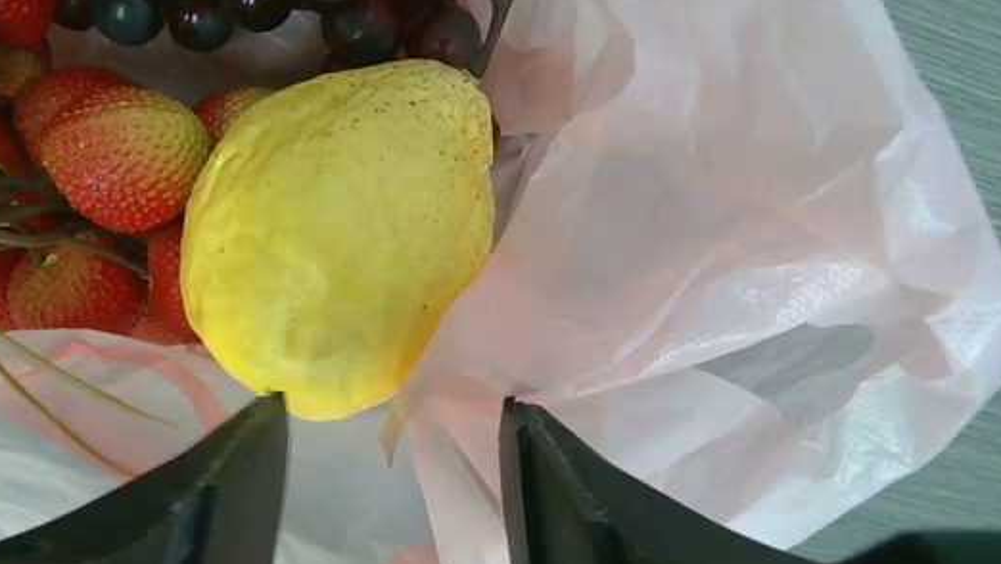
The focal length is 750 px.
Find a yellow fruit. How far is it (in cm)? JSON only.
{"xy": [338, 229], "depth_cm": 15.3}
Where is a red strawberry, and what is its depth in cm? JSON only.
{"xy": [125, 152], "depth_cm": 18.1}
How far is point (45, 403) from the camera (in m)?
0.193
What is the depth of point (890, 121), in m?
0.130
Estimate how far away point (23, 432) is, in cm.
18.9
